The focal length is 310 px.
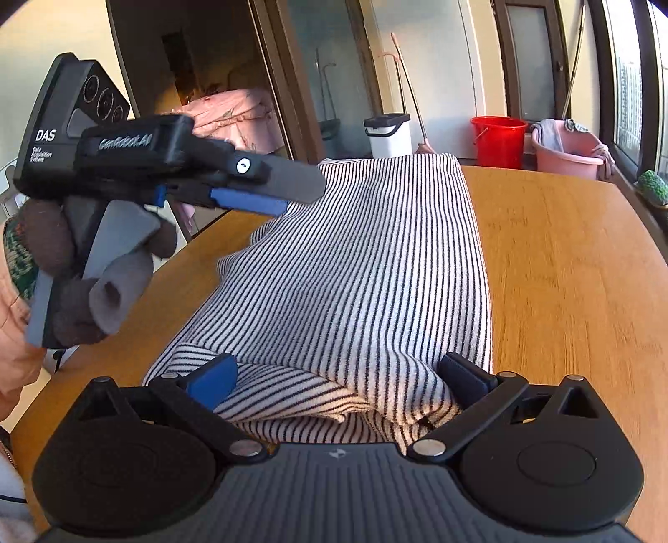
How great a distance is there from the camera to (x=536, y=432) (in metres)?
0.053

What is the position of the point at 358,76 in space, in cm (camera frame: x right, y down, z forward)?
(11.4, -131.9, 165.9)

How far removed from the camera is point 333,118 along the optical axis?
1.807 meters

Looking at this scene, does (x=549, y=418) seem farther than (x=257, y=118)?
No

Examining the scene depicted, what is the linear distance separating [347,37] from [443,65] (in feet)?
2.068

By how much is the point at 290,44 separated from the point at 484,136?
109.1 centimetres

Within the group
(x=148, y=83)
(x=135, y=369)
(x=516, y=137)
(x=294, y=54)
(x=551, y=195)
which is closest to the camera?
(x=135, y=369)

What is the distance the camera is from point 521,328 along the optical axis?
16.6 centimetres

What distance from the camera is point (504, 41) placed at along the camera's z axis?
1194 mm

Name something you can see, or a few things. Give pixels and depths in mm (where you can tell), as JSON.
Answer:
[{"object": "red bucket", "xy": [497, 140], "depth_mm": 1362}, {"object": "white bin", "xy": [386, 135], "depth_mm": 1428}, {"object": "folded grey-and-black striped garment", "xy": [368, 267]}, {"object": "pink basin", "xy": [568, 154]}, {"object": "pink bed", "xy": [234, 117], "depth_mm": 1457}, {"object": "wooden table", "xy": [564, 271], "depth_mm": 193}]

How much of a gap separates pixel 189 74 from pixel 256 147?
225.5 centimetres

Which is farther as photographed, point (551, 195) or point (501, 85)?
point (501, 85)

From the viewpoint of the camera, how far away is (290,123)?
4.064 feet

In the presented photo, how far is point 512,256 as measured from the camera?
0.221 metres

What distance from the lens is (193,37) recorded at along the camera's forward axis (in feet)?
7.753

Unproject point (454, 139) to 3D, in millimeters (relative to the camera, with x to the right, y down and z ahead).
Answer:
(732, -925, 1742)

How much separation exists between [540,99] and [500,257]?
6.180 ft

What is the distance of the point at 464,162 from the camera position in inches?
67.70
